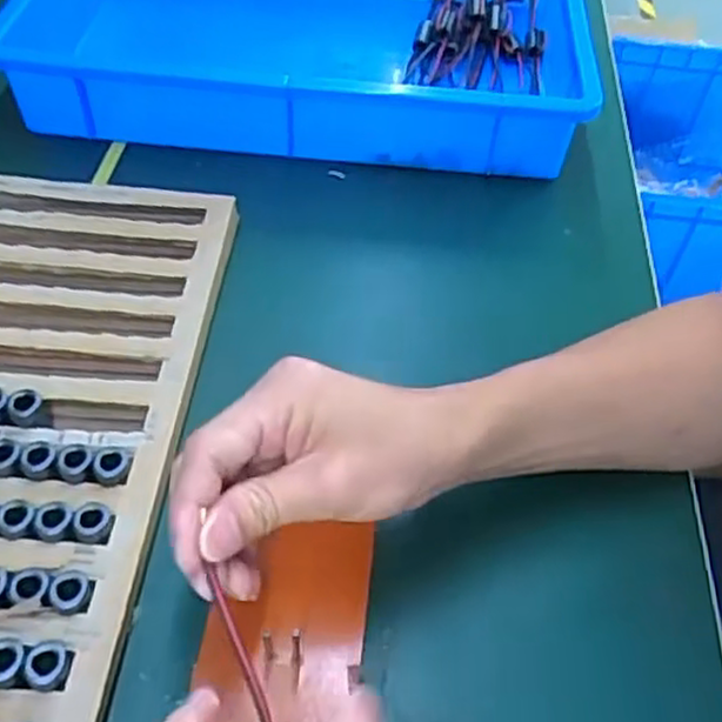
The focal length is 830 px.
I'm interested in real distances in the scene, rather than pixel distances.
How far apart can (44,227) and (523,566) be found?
0.353 metres

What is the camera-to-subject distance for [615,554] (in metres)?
0.439

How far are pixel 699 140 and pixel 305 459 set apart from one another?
1230mm

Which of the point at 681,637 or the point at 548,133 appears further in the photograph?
the point at 548,133

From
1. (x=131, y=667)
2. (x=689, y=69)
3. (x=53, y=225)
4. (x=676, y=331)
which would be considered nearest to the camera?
(x=131, y=667)

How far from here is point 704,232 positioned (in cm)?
104.4

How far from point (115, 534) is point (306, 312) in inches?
8.62

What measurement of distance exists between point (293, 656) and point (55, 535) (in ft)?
0.402

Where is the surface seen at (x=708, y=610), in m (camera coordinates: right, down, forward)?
(0.174, 0.122, 0.422)

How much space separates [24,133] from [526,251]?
1.229 feet

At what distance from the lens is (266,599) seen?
0.399 metres

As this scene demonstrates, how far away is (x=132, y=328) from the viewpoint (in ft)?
1.584

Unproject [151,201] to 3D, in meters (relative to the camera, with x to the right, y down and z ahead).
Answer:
(-0.138, -0.108, 0.544)

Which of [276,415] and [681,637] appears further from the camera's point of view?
[681,637]

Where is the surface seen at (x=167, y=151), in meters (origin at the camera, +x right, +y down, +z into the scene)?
(-0.143, -0.159, 0.607)

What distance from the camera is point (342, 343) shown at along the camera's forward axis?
58.9cm

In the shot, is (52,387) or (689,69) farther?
(689,69)

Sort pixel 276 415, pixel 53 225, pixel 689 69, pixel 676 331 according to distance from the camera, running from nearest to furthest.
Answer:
pixel 276 415, pixel 676 331, pixel 53 225, pixel 689 69

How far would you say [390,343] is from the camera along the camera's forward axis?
23.30 inches

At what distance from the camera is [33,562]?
1.298ft

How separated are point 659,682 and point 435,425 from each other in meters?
0.170

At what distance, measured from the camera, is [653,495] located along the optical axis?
1.467 ft

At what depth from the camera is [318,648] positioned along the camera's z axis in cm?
39.5
